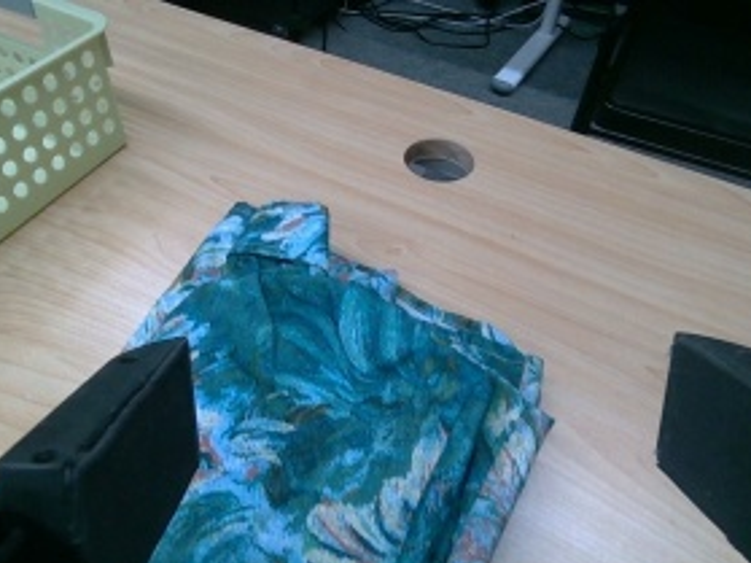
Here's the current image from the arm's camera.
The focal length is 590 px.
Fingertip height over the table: 164 mm.
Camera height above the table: 257 mm.
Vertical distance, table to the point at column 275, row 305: 25 mm.
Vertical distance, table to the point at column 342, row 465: 17 mm.
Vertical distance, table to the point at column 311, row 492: 16 mm.
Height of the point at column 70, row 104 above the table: 52 mm.
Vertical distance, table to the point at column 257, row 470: 19 mm.
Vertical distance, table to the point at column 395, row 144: 0 mm.
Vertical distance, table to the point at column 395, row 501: 20 mm.
